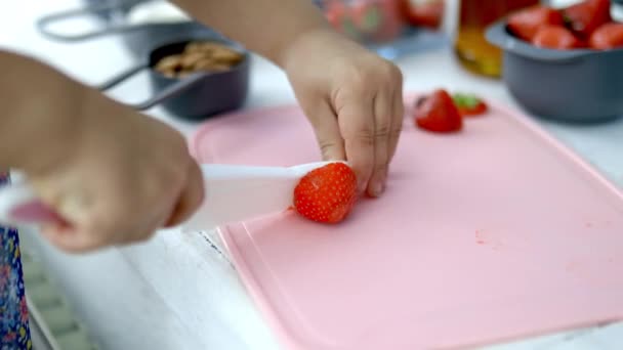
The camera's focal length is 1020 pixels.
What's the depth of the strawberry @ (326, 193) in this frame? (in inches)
Approx. 18.1 inches.
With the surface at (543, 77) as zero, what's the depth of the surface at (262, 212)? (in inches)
Approx. -3.9 inches.
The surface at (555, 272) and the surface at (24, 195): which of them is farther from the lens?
The surface at (555, 272).
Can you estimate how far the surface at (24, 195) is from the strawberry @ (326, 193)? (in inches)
Approx. 6.2 inches.
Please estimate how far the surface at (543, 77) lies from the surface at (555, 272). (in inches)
Approx. 6.5 inches.
